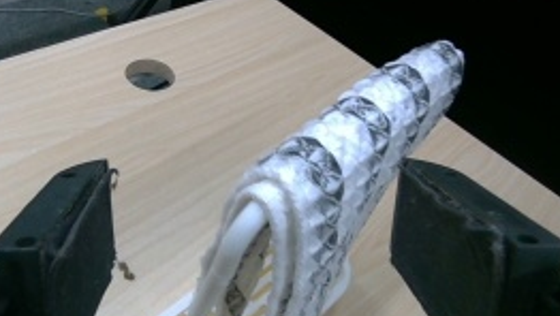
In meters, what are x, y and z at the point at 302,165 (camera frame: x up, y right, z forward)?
(-0.002, 0.006, 0.140)

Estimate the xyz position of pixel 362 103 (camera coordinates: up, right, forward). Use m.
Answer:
(0.020, 0.029, 0.171)

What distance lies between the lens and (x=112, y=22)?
1502 mm

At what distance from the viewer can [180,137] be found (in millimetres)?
404

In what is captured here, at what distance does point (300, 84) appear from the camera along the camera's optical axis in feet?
1.68

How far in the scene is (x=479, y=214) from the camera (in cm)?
8.0

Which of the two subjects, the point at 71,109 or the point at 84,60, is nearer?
the point at 71,109

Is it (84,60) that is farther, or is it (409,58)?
(84,60)

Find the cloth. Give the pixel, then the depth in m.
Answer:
(347, 141), 0.155 m

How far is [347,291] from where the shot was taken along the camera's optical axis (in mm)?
352

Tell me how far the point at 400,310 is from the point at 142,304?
0.620ft

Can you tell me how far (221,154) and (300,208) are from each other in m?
0.28

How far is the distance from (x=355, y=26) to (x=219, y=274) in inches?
43.93

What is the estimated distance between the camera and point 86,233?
0.08 metres

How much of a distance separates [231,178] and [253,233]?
0.850 ft

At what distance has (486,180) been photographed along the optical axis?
488 mm

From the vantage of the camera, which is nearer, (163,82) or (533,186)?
(163,82)

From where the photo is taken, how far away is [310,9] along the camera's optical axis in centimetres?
124.9
